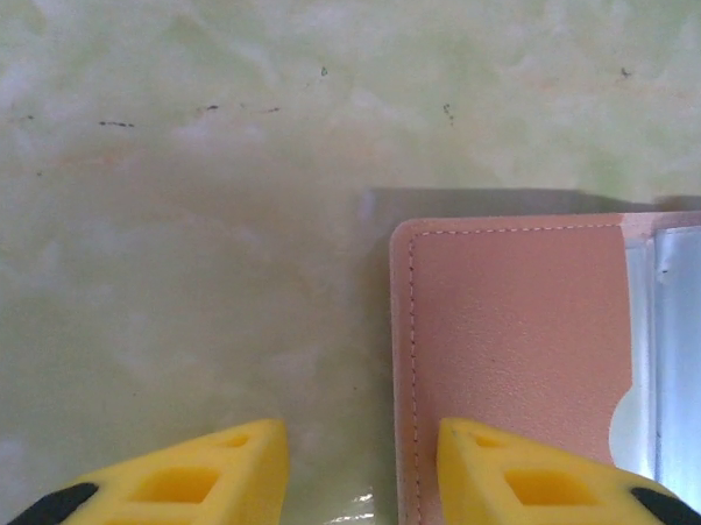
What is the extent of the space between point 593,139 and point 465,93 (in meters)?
0.038

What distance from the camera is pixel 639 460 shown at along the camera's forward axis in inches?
4.78

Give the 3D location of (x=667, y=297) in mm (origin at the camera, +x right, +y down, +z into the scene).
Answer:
(84, 9, 120)

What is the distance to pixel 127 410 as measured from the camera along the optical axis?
0.280 feet

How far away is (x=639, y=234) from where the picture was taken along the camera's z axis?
0.389 ft

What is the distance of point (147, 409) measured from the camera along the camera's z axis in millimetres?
86

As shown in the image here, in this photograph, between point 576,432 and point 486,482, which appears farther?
point 576,432

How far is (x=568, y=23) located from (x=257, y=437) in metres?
0.117

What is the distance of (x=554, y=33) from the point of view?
110 mm

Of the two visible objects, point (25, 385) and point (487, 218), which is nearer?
point (25, 385)

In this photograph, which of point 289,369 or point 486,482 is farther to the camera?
point 289,369

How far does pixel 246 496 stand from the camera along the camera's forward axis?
65 millimetres

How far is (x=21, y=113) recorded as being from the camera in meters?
0.078

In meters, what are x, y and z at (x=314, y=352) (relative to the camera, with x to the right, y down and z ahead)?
(-0.007, 0.019, 0.096)

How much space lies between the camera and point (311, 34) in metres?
0.093

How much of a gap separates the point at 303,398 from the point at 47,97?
7.3 centimetres

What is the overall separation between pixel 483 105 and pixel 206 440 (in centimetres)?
9.1

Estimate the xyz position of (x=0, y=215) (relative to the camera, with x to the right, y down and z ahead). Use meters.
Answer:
(-0.060, -0.008, 0.078)

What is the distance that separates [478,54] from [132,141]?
76 mm

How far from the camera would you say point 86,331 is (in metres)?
0.083

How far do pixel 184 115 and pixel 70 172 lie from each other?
0.88 inches
